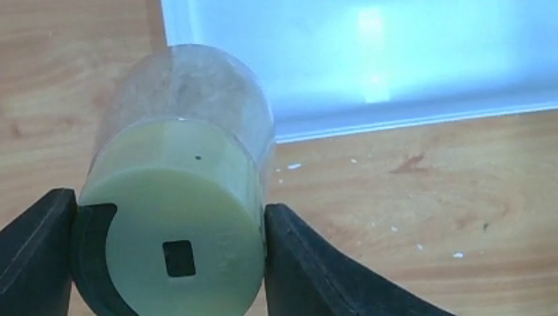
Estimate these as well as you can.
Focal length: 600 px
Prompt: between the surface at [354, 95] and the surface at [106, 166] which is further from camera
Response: surface at [354, 95]

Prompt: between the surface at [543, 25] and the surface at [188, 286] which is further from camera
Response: surface at [543, 25]

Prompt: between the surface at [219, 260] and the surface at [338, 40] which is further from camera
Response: surface at [338, 40]

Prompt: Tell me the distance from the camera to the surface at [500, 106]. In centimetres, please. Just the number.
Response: 36.8

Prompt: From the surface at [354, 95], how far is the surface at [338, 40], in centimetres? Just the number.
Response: 3.6

